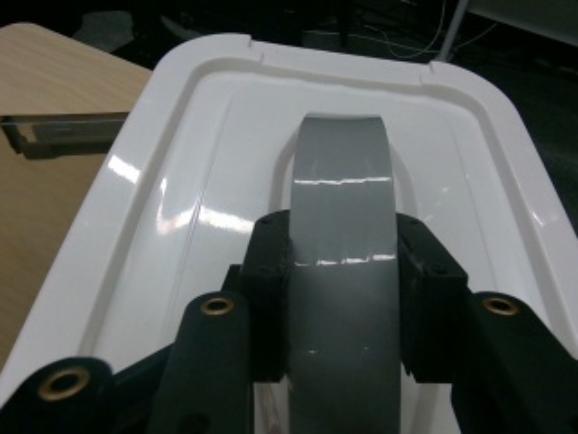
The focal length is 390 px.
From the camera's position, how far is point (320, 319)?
3.33 inches

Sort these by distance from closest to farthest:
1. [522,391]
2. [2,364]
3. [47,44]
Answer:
[522,391] → [2,364] → [47,44]

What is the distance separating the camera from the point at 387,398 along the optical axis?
0.082 meters

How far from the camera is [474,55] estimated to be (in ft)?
6.165

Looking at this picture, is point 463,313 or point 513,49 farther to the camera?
point 513,49

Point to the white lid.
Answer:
[192,198]

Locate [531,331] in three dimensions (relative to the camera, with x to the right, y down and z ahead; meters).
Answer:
(0.039, 0.019, 0.062)

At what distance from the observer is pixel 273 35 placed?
5.519 ft

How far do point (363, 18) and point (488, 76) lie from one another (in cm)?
70.2

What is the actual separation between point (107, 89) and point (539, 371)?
1.706 feet

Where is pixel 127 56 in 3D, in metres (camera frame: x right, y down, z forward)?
(-0.651, -0.645, 1.598)

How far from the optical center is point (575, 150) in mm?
1466

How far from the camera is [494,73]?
1781mm

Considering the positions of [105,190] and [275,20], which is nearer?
[105,190]

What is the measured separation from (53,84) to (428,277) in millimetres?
534

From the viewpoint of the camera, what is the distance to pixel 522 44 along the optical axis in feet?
6.081

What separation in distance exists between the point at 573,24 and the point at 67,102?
1829 mm

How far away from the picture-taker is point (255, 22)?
1.665 m
